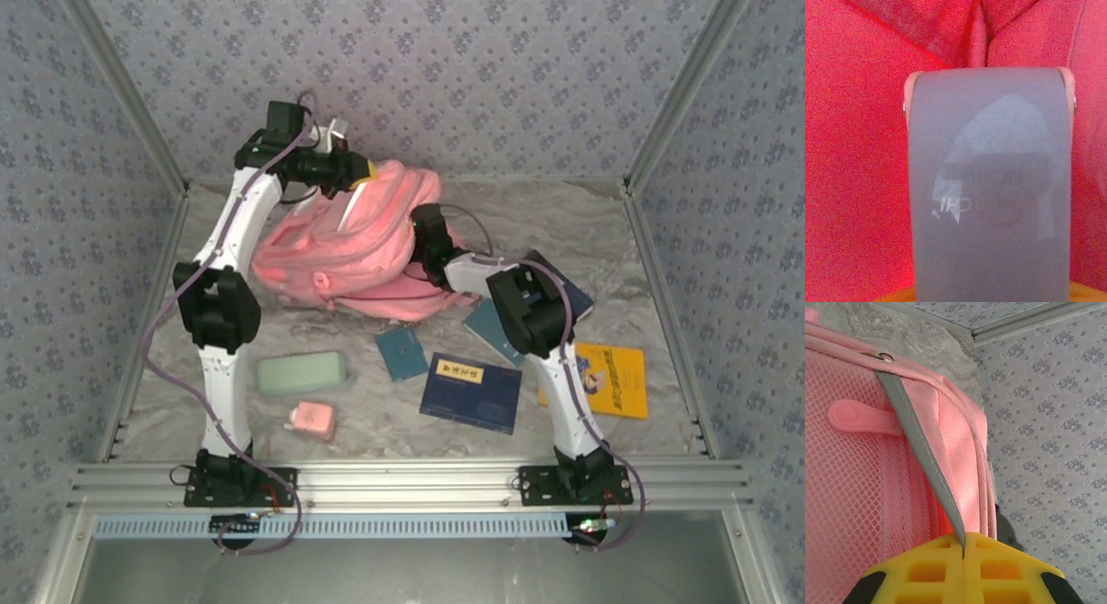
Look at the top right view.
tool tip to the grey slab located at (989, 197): 4.8 cm
